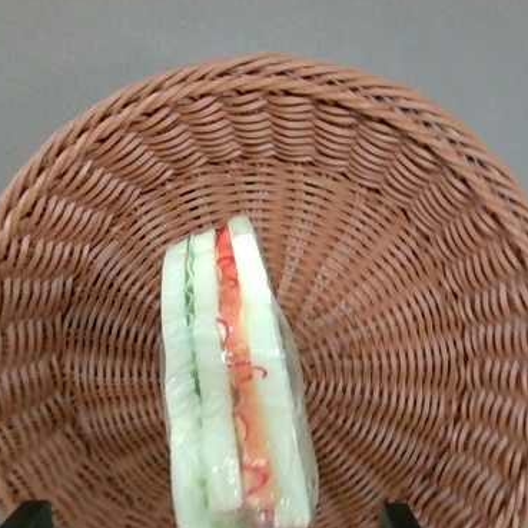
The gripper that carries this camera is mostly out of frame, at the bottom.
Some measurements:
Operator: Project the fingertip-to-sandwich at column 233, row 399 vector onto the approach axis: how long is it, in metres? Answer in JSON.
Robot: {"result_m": 0.055}
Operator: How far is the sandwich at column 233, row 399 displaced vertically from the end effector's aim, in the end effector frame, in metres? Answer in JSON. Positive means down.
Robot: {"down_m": -0.018}
